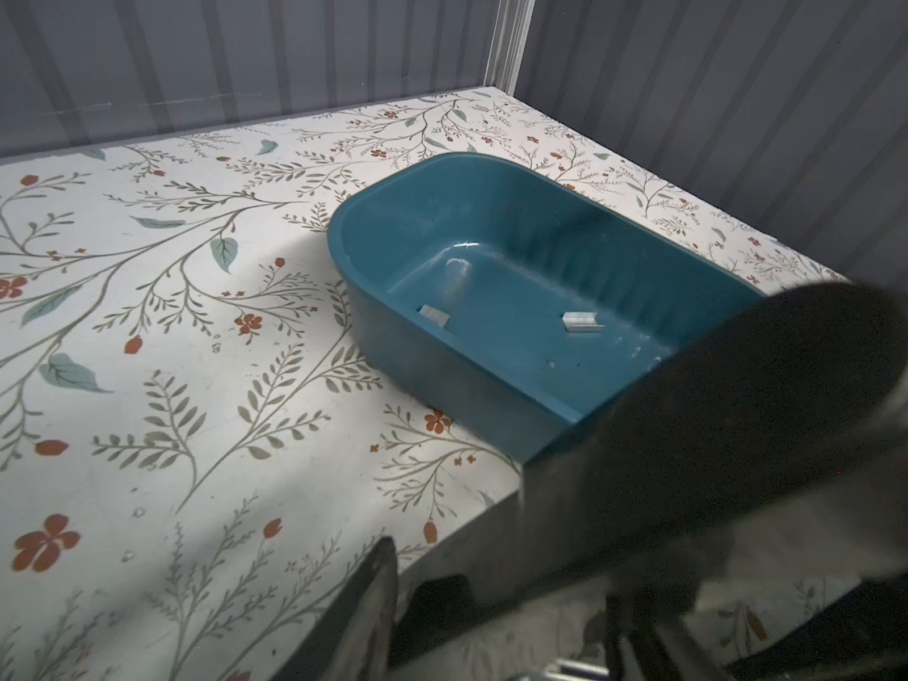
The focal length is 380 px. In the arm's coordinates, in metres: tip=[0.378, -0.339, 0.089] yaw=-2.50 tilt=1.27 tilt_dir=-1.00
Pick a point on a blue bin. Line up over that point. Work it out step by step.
Blue bin: pixel (341, 235)
Spot straight below the gripper: (450, 629)
Offset right in the image ≈ -0.068 m
Offset up in the image ≈ 0.122 m
Image right, in the arm's axes = (cos(yaw), sin(yaw)) = (cos(-2.50), sin(-2.50)) = (-0.801, -0.598)
Image up, in the arm's axes = (-sin(yaw), cos(yaw)) = (0.598, -0.801)
Move = offset right · image right + offset up · image up = -0.068 · (-0.801, -0.598) + 0.122 · (0.598, -0.801) = (0.127, -0.057) m
Goal = tip + move = (0.378, -0.339) + (0.127, -0.057) = (0.505, -0.396) m
Length of the move = √(0.127² + (-0.057)²) = 0.139 m
Lined up before moving (within 0.02 m)? 0.139 ≥ 0.02, so no
